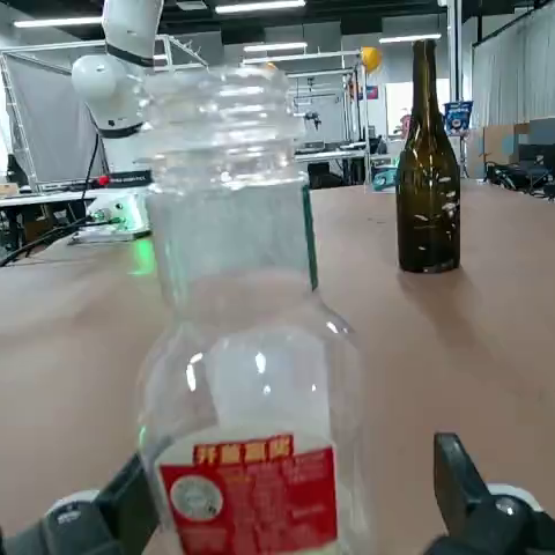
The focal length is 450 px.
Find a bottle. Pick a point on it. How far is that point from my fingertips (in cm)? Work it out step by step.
Where the fingertips would meet: at (307, 436), depth ≈ 15.6 cm
Bottle: at (429, 190), depth ≈ 57.8 cm
Ahead = object depth - fingertip depth = 57.8 - 15.6 = 42.2 cm
Right of the fingertips ≈ 13.4 cm
Down from the fingertips ≈ -17.0 cm
Total distance = sqrt(ahead^2 + right^2 + down^2) = sqrt(42.2^2 + 13.4^2 + (-17.0)^2) = 47.4 cm
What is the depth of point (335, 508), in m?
0.11
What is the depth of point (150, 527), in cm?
12.1
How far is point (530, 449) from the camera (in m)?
0.26
